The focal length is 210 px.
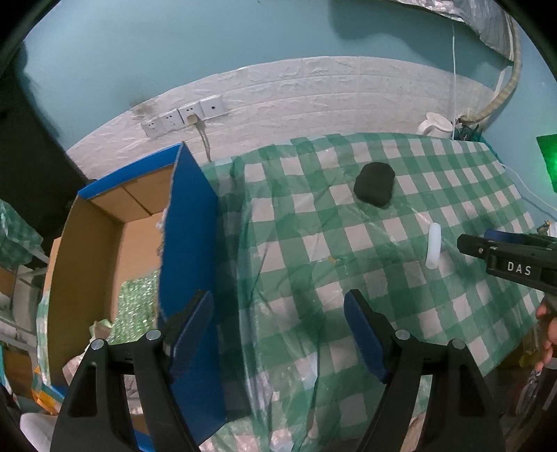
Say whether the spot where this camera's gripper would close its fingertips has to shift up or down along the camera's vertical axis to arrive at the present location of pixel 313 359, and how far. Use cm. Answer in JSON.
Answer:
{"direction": "down", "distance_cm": 9.2}

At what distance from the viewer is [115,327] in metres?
0.155

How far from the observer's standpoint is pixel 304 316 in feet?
0.703

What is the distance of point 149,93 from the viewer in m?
0.527

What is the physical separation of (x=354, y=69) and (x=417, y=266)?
68.1 cm

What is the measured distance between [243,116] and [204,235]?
2.077ft

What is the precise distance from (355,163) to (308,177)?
8.3 centimetres

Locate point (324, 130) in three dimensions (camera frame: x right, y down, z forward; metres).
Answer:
(0.192, -0.418, 0.777)

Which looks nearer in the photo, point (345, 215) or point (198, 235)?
point (198, 235)

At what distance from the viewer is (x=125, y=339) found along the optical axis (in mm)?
142

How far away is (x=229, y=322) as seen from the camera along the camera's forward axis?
0.221 m

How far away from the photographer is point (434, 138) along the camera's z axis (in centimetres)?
30.5

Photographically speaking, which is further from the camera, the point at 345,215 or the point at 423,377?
the point at 345,215

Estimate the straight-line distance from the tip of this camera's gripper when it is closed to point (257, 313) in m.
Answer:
0.097

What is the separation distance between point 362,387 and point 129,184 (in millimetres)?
386

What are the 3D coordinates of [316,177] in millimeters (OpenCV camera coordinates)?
(59, -85, 305)

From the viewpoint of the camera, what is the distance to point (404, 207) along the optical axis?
10.94 inches

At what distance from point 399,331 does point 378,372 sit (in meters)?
0.020

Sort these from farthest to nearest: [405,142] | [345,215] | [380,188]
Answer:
1. [405,142]
2. [345,215]
3. [380,188]

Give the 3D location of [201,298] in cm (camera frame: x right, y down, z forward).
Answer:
(-3.8, 3.2, 9.9)

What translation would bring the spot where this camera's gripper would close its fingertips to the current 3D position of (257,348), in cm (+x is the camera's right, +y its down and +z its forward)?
(-1.9, 8.1, 6.3)

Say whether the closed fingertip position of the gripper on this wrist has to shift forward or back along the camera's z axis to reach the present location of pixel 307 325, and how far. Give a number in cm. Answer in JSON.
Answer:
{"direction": "forward", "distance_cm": 7.8}

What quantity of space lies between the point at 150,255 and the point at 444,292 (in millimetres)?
421

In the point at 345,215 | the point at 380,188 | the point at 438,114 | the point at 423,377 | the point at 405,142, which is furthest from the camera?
the point at 438,114

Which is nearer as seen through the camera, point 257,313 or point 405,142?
point 257,313

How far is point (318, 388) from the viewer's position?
172 millimetres

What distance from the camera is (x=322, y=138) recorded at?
1.081 feet
